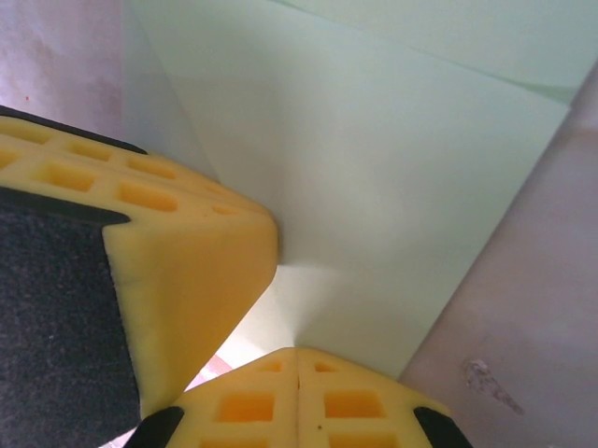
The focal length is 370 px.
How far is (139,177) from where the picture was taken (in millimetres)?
71

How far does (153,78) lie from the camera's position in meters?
0.092

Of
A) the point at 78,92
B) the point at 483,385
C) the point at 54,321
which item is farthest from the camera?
the point at 78,92

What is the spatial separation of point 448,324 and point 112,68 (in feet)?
0.344

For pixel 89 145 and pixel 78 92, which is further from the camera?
pixel 78 92

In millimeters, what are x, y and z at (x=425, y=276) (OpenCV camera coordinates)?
(23, 9, 68)

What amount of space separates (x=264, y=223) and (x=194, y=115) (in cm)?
3.3

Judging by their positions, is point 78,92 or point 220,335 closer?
point 220,335

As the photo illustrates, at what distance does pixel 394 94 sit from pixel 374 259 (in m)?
0.031

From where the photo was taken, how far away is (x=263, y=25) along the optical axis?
7.0cm

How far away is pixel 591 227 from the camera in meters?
0.051

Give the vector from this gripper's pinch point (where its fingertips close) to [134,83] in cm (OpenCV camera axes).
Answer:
(-4.4, -7.4, 0.3)

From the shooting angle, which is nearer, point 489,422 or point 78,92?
point 489,422

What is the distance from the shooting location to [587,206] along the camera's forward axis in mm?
51

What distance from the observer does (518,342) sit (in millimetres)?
62

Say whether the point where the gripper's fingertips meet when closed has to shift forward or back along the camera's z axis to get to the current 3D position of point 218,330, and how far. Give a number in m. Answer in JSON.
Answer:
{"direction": "back", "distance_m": 0.022}

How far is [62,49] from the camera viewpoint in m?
0.110

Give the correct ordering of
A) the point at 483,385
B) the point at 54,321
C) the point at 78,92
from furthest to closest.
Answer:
the point at 78,92
the point at 483,385
the point at 54,321

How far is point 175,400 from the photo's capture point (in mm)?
66

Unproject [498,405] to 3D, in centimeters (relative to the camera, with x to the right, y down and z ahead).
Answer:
(3.7, 3.3, 6.7)

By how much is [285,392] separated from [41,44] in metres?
0.128

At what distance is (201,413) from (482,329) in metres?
0.051

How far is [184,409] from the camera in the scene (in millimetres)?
63

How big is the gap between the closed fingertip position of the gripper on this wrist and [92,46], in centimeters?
10.4

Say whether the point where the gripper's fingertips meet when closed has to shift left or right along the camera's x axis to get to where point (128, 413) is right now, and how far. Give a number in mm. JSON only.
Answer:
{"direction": "left", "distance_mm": 27}

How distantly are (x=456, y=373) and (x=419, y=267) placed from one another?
0.023 m

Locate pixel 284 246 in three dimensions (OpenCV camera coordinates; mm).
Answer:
(-3, 4, 85)
